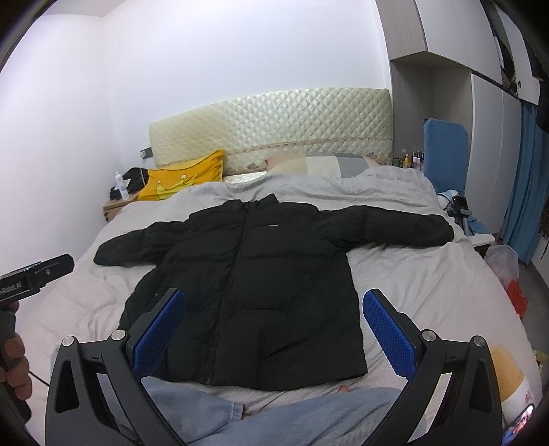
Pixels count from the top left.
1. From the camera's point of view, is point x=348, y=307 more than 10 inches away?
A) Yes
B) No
A
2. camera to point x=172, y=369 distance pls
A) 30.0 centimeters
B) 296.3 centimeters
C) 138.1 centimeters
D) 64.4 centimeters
A
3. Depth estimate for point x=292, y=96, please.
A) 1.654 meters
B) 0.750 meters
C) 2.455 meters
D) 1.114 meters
D
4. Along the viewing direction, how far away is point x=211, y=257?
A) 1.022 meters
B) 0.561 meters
B
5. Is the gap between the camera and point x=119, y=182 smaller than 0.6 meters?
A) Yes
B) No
B
